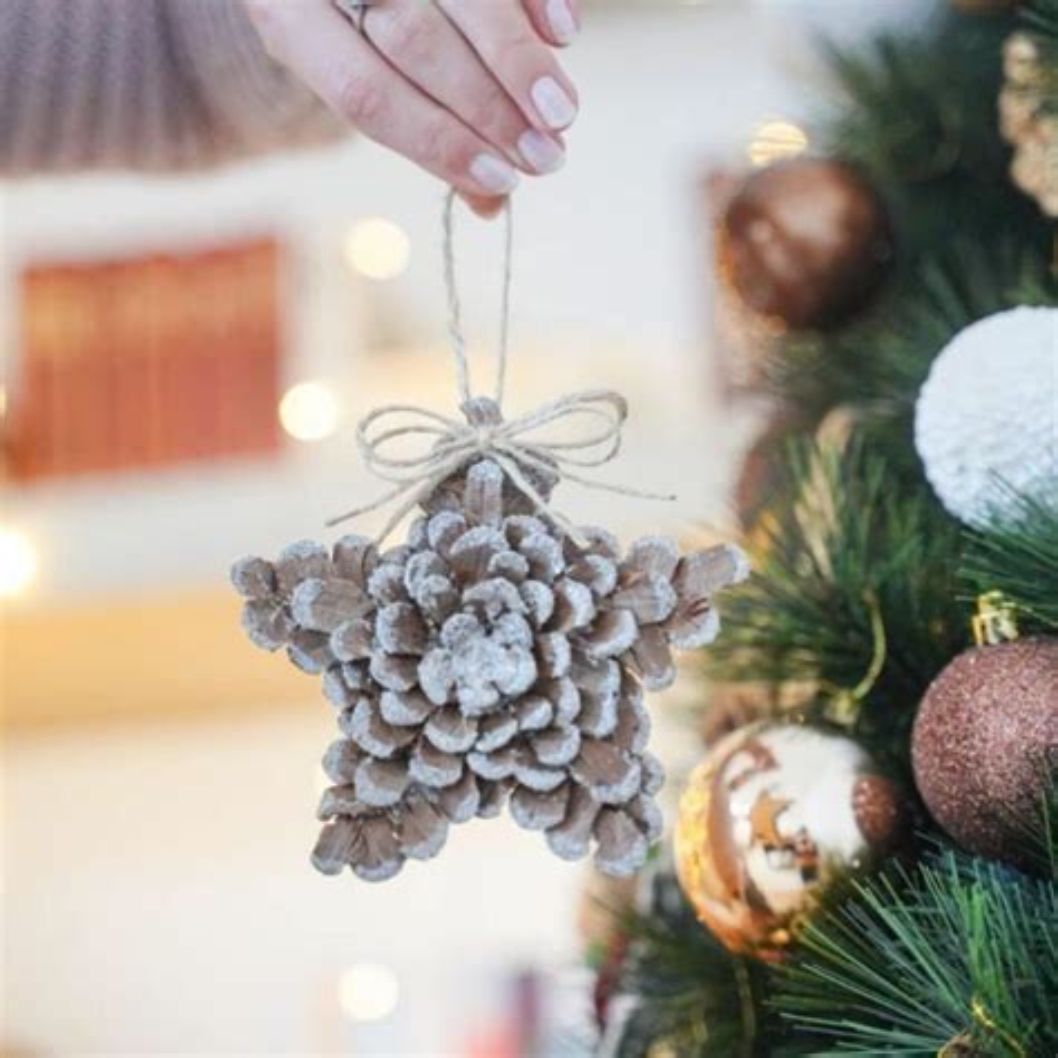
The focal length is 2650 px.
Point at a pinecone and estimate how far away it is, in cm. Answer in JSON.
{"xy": [487, 672], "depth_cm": 65.9}
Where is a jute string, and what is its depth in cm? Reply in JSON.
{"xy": [487, 425], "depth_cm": 69.0}
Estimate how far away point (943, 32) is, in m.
1.02
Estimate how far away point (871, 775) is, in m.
0.75
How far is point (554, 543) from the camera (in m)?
0.67
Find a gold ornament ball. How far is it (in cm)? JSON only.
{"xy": [777, 829], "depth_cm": 75.0}
